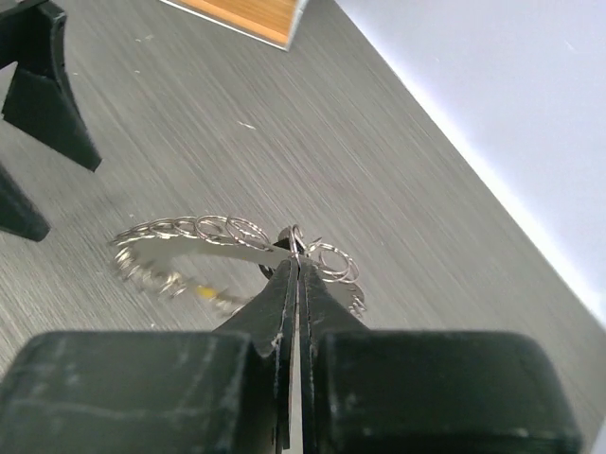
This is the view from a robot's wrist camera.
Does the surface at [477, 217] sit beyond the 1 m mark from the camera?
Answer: no
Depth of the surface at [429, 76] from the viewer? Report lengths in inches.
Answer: 26.3 in
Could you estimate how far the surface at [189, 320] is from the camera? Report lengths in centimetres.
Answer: 40.3 cm
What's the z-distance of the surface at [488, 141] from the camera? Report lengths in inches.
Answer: 25.7 in
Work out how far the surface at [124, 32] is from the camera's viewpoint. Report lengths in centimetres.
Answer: 51.1 cm
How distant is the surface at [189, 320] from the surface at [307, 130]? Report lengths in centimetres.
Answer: 32.4 cm
